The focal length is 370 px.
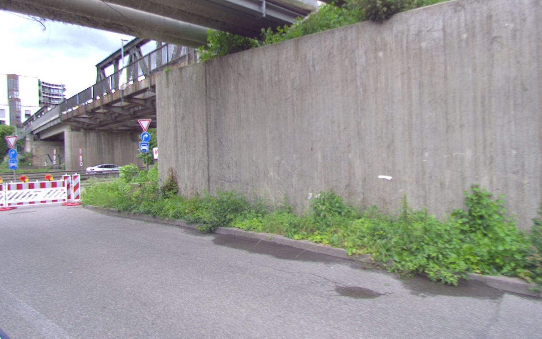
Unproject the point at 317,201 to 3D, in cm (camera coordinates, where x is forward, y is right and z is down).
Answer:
(764, 95, 63)

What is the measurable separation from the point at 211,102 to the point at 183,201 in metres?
2.69

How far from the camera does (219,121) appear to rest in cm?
995

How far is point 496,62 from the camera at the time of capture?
16.9ft

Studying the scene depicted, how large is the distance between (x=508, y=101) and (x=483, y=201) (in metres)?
1.46

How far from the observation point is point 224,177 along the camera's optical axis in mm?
9865

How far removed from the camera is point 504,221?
201 inches

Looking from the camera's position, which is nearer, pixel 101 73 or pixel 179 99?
pixel 179 99

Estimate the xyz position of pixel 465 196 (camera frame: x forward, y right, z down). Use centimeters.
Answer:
(554, 298, 40)

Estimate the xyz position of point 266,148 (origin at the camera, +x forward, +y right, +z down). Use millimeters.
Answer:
(8646, -87, -479)

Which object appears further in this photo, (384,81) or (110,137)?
(110,137)

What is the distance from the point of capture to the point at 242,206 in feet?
27.0

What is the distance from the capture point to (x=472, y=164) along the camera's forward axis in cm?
549

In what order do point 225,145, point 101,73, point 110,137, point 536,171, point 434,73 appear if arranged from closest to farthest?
point 536,171, point 434,73, point 225,145, point 101,73, point 110,137

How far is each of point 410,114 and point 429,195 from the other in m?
1.34

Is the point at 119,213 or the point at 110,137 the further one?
the point at 110,137

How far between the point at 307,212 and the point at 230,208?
164 cm

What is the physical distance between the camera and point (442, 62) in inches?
228

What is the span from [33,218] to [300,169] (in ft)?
32.6

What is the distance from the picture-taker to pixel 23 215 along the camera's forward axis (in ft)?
47.0

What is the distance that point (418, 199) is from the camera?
6.10 meters

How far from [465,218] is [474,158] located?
35.8 inches

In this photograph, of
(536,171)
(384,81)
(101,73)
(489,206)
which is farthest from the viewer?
(101,73)
